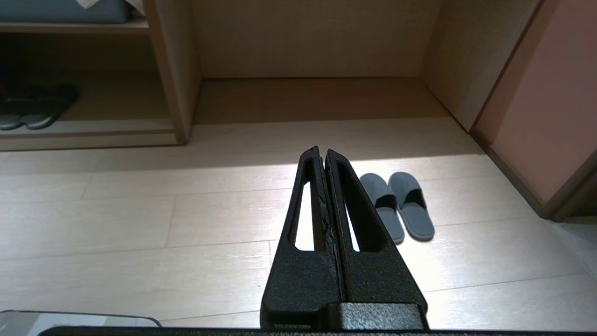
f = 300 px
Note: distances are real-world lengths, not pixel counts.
distance from the spot at pixel [577, 78] to the spot at pixel [512, 264] is roughly 22.3 inches
The depth of the spot at pixel [474, 254] is 34.1 inches.
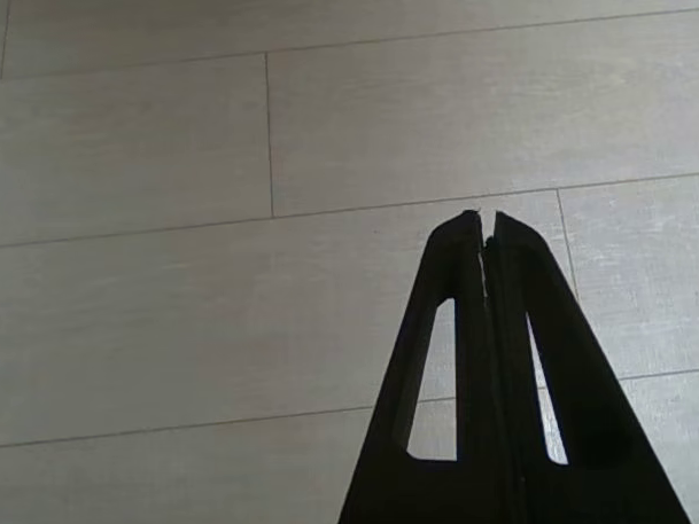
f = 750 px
distance from the spot at pixel [513, 182] to the spot at pixel [374, 311] is roughly 7.6 inches
The depth of the spot at pixel [108, 498] is 26.5 inches.
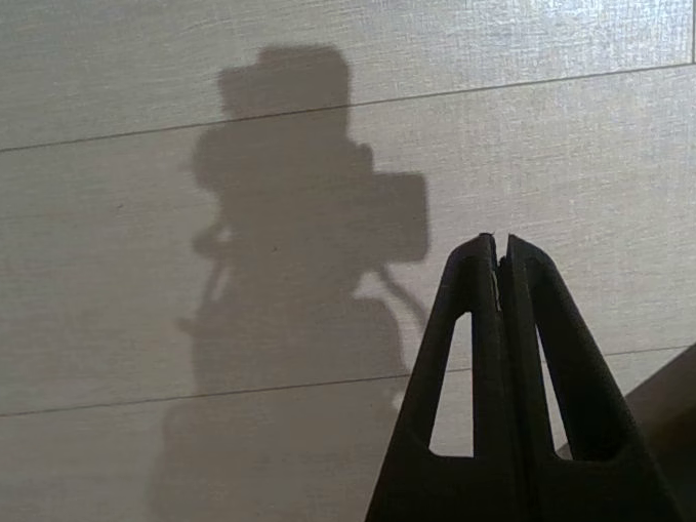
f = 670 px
distance from the spot at pixel [526, 218] to the spot at pixel [342, 472] is roughly 9.8 inches
The depth of the spot at pixel [678, 305] is 17.3 inches.
